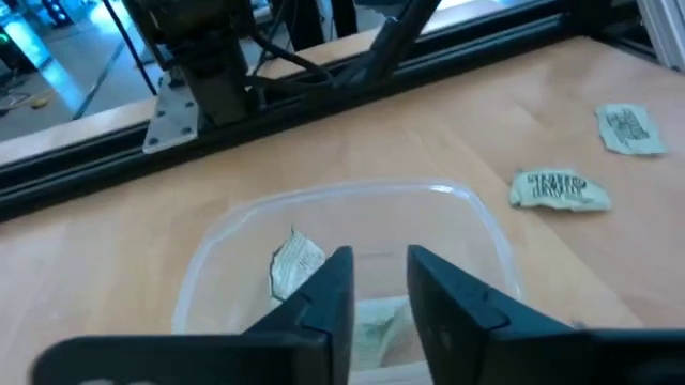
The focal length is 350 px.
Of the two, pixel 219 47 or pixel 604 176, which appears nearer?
pixel 604 176

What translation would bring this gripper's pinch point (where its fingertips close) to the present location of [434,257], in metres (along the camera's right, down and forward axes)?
(0.015, -0.002, -0.013)

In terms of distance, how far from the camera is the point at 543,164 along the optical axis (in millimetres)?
236

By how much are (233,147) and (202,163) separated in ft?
0.103

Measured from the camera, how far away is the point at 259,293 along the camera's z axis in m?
0.199

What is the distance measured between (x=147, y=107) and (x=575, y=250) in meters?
0.446

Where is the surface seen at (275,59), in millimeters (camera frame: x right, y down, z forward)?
(-89, -176, 442)

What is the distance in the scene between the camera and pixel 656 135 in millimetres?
231

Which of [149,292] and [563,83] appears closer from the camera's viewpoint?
[149,292]

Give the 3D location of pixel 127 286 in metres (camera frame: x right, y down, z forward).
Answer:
(-0.145, 0.060, 0.229)

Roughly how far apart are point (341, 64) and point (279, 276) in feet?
0.835

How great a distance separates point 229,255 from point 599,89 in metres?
0.313

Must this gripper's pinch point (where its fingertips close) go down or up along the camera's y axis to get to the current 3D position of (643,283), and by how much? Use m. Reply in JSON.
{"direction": "down", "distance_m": 0.024}

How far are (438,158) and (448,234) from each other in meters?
0.072

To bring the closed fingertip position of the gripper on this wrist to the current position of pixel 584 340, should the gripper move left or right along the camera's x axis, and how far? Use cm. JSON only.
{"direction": "right", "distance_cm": 1.6}

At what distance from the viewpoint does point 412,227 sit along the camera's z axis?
0.217m

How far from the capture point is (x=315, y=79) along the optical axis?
34.7 cm

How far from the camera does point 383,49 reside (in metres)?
0.309

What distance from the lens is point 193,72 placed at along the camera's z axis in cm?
28.4

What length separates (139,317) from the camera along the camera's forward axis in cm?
20.9

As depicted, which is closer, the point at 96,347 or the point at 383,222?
the point at 96,347

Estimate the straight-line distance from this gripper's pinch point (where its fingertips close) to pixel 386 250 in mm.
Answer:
101

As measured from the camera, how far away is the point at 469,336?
0.211 feet

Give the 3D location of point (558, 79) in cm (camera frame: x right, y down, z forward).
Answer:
(18.8, -10.3, 30.3)

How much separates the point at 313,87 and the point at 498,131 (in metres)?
0.170

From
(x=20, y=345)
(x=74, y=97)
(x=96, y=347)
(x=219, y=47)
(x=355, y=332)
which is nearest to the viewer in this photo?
(x=96, y=347)

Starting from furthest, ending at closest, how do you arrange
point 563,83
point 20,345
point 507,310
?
1. point 563,83
2. point 20,345
3. point 507,310
